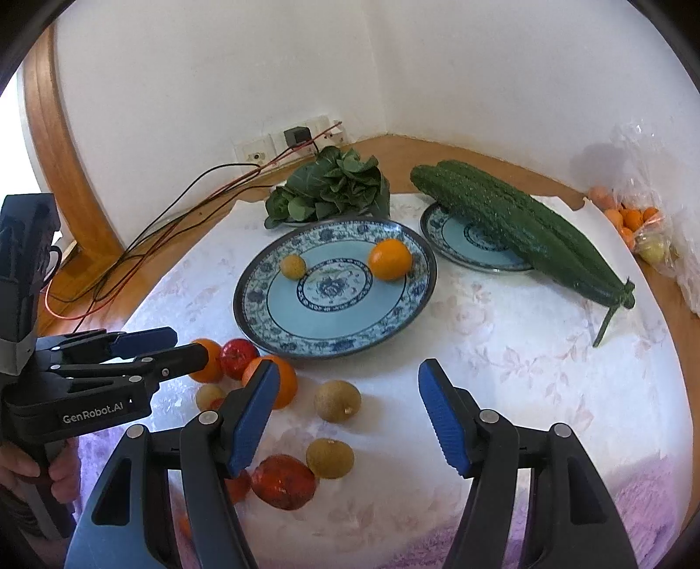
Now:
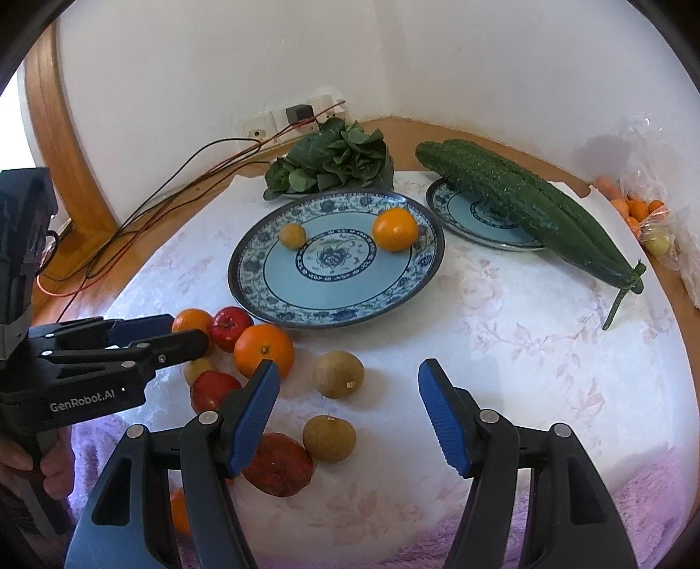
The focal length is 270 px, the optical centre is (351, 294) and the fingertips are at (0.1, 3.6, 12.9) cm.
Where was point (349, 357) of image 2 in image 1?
[347, 386]
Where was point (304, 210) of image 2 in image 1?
[303, 239]
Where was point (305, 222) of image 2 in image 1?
[305, 252]
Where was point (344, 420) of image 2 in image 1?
[343, 442]
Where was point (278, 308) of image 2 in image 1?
[281, 339]
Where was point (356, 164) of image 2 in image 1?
[353, 191]
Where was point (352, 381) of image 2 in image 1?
[349, 407]
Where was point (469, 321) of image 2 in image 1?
[461, 347]
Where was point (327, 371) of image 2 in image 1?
[327, 399]
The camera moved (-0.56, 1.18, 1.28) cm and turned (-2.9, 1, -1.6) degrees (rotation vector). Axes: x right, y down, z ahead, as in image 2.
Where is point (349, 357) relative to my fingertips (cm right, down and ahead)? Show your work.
Match in image 1: (347, 386)
Lens distortion: too large to triangulate
Depth by eye ≈ 13.6 cm
Right of the camera = (x - centre x) · depth / focal length = (349 - 351) · 13.6 / 270 = -0.1 cm
Down from the camera = (y - centre y) · depth / focal length = (357 - 294) · 13.6 / 270 = 3.2 cm
Offset = (right, down, depth) - fingertips = (-0.1, 3.2, 13.6) - (0.1, 3.6, 12.9) = (-0.2, -0.4, 0.7) cm
Would the fingertips close on that exact spot? maybe
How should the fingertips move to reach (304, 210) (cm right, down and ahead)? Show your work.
Match in image 1: (303, 239)
Lens distortion: too large to triangulate
Depth by eye ≈ 26.6 cm
Right of the camera ≈ -4.8 cm
Down from the camera ≈ -8.7 cm
Offset = (right, down, depth) - fingertips = (-4.8, -8.7, 26.6) - (0.1, 3.6, 12.9) = (-4.9, -12.3, 13.7) cm
Would the fingertips close on that exact spot? no
